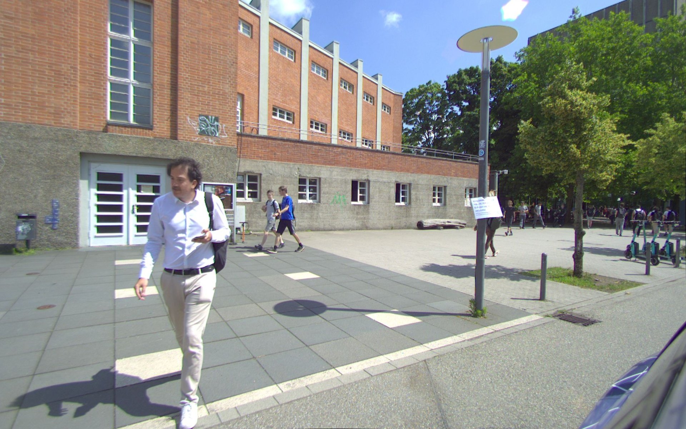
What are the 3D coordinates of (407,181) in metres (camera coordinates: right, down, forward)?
(3.85, -1.54, 19.82)

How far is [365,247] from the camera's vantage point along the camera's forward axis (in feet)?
38.1

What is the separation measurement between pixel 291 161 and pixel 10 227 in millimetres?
9743

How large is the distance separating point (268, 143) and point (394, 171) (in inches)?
287

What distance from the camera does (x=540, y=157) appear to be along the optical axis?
321 inches

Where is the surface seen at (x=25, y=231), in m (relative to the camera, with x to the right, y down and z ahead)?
(-7.49, 0.47, 8.49)

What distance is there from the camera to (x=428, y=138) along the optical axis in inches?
1525

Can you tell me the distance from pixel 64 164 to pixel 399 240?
10934mm

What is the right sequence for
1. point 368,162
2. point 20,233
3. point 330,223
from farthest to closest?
point 368,162, point 330,223, point 20,233

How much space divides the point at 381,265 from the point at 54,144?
889cm

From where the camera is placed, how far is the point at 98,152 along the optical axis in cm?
972

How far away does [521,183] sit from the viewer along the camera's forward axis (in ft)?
104

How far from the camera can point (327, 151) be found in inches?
667

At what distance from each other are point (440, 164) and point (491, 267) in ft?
43.6

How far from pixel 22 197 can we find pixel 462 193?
20.7 metres

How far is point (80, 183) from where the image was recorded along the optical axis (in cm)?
971

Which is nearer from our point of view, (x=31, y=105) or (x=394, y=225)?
(x=31, y=105)

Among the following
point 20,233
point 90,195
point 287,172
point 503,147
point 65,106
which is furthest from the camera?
point 503,147

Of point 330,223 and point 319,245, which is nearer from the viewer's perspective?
point 319,245

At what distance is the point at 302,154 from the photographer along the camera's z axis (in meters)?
16.3

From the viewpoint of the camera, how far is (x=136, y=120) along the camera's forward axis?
418 inches

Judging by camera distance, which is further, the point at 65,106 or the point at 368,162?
the point at 368,162

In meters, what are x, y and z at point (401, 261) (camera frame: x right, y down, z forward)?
(1.62, 1.26, 9.14)
